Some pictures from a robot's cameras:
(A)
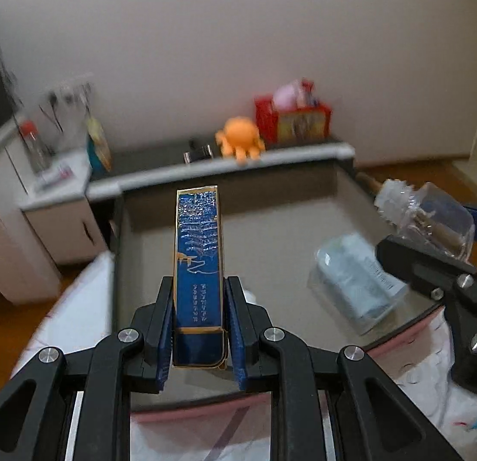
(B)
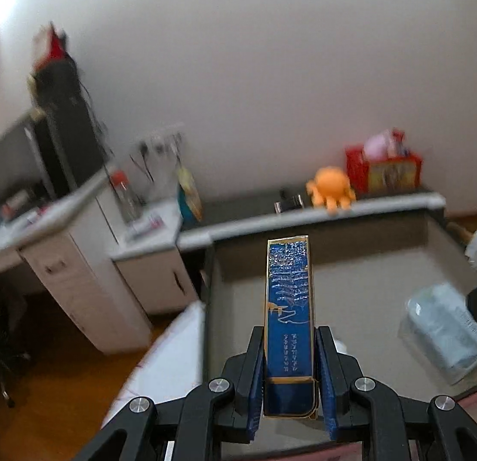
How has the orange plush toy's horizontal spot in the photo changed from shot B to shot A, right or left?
left

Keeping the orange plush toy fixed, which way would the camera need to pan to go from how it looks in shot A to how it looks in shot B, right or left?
left

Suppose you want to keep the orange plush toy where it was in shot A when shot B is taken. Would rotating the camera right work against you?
no

